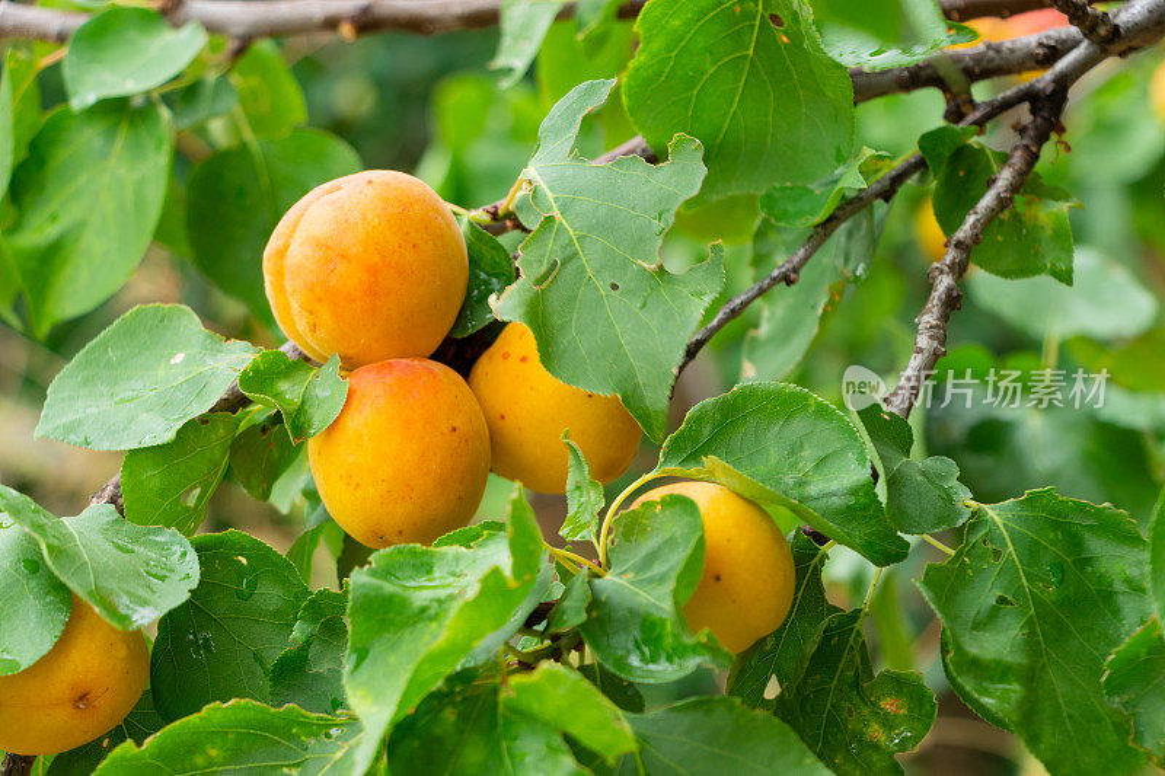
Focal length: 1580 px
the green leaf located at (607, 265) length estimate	77 millimeters
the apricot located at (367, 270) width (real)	46 millimeters
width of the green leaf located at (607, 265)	47 millimeters
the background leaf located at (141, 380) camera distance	376 millimeters
